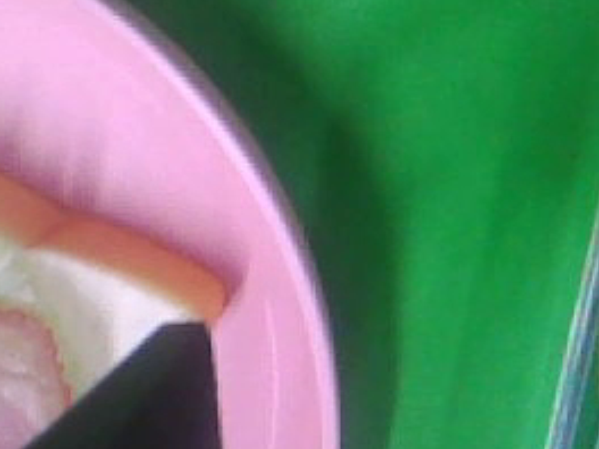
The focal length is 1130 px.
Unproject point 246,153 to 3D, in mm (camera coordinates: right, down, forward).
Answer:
(-10, -13, 213)

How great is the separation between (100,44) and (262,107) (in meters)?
0.035

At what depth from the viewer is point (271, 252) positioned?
0.787 feet

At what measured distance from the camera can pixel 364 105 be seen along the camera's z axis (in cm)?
24.2

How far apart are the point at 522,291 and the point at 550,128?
0.120 ft

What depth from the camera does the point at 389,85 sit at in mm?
239

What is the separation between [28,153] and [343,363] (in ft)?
0.268

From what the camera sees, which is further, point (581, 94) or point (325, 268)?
point (325, 268)

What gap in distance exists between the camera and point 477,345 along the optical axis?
25.1cm

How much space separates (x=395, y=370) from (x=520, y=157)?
5.6cm

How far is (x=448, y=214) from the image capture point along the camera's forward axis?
0.244m

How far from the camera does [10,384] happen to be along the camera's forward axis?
0.778 ft

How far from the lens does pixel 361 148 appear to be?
0.801ft

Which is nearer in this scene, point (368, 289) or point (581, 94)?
point (581, 94)

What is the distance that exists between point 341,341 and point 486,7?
0.264ft

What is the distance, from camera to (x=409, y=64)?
0.237m

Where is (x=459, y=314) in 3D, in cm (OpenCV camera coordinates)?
(3.5, 2.0, 24.9)

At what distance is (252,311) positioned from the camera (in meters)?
0.251

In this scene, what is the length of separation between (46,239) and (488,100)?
9.4 centimetres

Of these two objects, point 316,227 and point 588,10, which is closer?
point 588,10

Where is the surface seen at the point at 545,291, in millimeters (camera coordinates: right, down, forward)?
(53, 15, 245)
